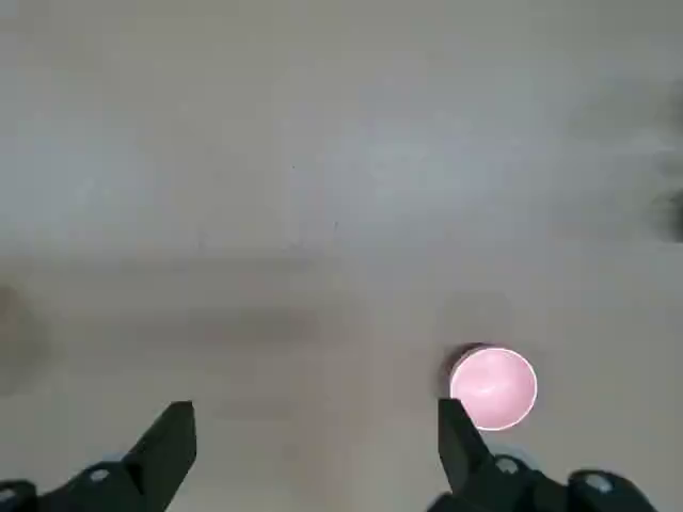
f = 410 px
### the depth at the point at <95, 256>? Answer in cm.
60 centimetres

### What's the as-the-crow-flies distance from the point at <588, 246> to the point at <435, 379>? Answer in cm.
30 centimetres

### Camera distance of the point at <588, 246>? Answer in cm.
60 centimetres

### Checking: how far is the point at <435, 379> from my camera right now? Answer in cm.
62 centimetres

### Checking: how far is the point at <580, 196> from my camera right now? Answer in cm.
59 centimetres

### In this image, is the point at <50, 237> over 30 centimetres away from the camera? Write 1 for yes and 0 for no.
1

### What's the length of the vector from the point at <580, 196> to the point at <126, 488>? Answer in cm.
65 centimetres

